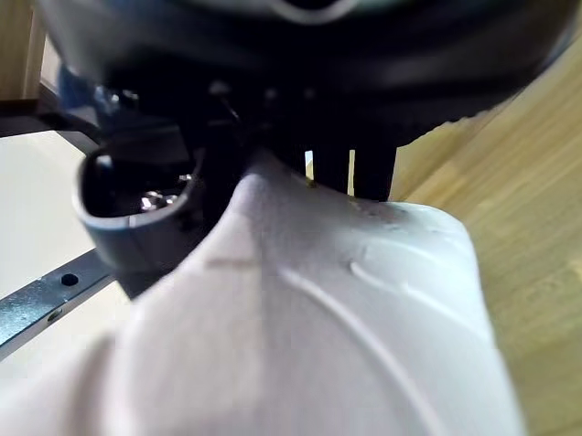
### How far into the scene is pixel <245, 344>, counting from the camera? Round it. Use a full sentence.
The distance from the camera to pixel <245, 344> is 0.05 metres.

### Estimate the distance between the camera and pixel <342, 228>. Round it. Use a full sentence.
The distance from the camera to pixel <342, 228> comes out to 0.07 metres.

### Which of pixel <496, 184> and pixel <337, 294> is at the front, depth-wise? Use a full sentence.
Of pixel <496, 184> and pixel <337, 294>, nearest the camera position is pixel <337, 294>.

